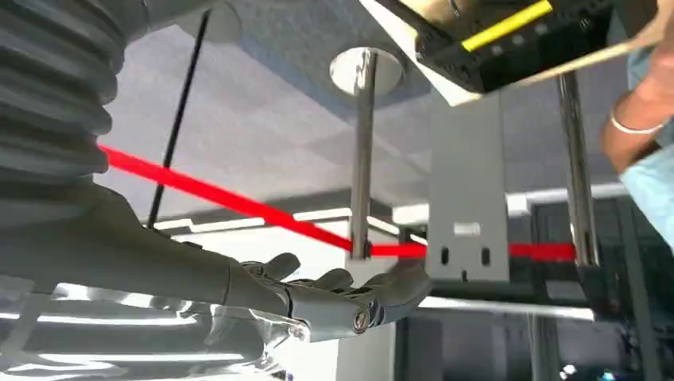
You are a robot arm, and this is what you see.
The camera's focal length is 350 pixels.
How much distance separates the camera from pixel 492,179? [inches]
Roughly 37.2 inches.
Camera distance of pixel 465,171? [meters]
Approximately 0.994 meters.
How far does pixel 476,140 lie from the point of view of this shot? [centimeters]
Pixel 476,140 sits about 102.0 centimeters away.
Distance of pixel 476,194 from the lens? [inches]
37.3 inches.
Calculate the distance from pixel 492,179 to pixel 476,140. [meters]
Just about 0.142 meters.
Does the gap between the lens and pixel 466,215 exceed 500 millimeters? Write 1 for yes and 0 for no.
1
